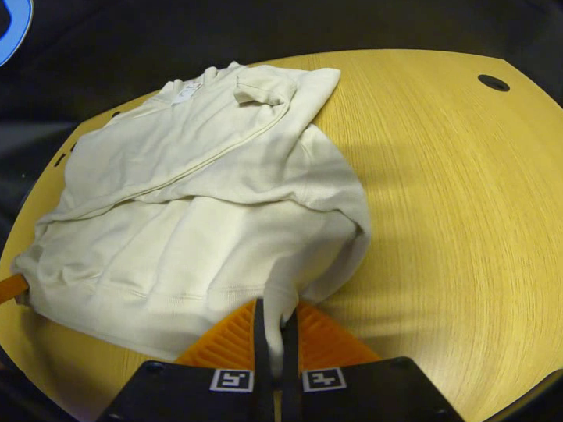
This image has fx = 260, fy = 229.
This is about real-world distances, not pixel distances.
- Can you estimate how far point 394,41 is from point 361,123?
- 27.6 cm
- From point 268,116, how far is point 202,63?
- 28.4 cm
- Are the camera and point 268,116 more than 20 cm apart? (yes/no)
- yes
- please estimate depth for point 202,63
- 38.8 cm
